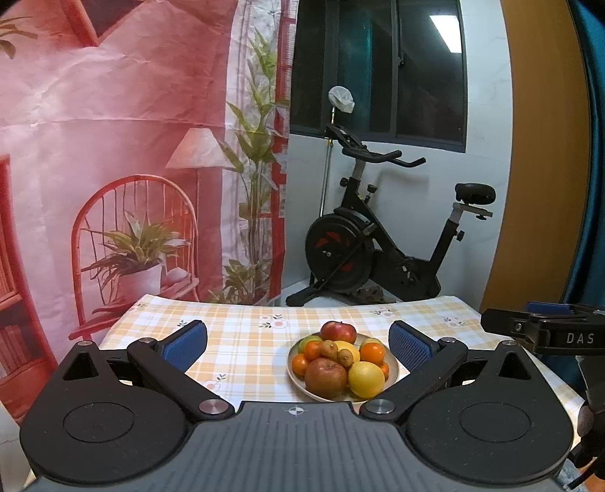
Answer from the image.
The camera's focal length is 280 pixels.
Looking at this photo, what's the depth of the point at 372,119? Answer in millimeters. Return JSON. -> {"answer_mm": 1744}
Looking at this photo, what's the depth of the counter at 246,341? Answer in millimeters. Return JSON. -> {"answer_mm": 541}
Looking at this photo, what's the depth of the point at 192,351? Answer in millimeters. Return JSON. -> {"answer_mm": 119}
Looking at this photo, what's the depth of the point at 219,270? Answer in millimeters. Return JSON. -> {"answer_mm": 972}
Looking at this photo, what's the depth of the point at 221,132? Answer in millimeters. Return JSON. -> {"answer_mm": 817}
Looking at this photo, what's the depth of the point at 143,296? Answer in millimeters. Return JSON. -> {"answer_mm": 672}
